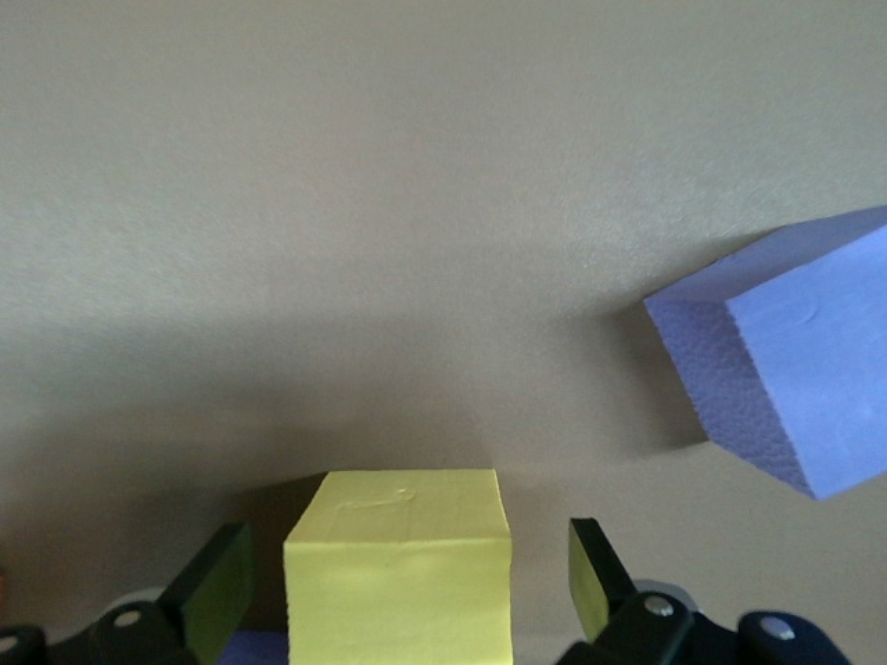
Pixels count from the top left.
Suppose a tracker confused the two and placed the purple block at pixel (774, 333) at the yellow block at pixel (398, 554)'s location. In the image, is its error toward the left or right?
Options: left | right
left
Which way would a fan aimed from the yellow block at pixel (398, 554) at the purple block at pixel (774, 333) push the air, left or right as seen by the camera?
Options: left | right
right
